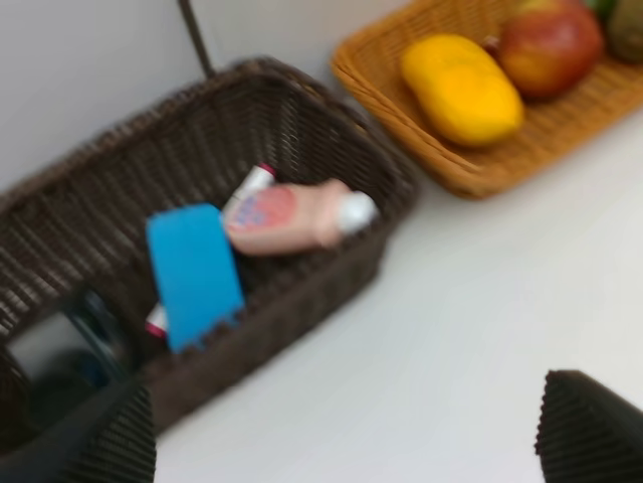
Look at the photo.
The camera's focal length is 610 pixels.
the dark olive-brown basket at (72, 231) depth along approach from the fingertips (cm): 29.7
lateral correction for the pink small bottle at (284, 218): left
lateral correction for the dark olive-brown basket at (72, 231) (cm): left 17.9
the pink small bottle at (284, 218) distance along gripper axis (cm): 27.3
